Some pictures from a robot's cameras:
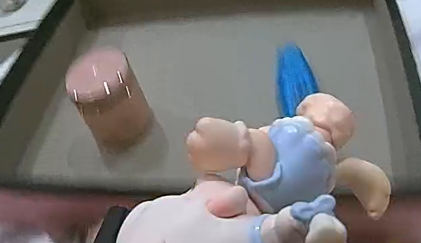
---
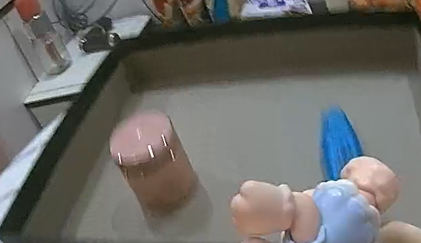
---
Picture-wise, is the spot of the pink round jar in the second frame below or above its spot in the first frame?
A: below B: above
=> A
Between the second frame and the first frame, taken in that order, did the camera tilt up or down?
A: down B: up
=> A
